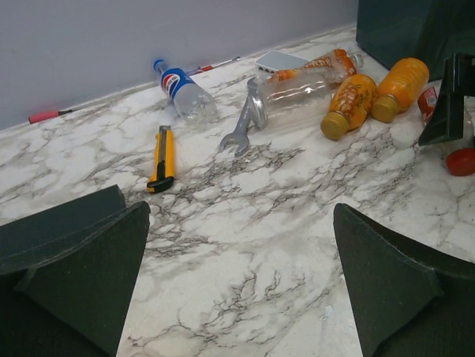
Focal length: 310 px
> What direction, left or right, puts the gripper in line with the blue-labelled bottle? Reply in plain English.
The answer is left.
> What depth would a depth sensor at the camera report for the blue-labelled bottle? Reply in plain English.
Approximately 51.8 centimetres.
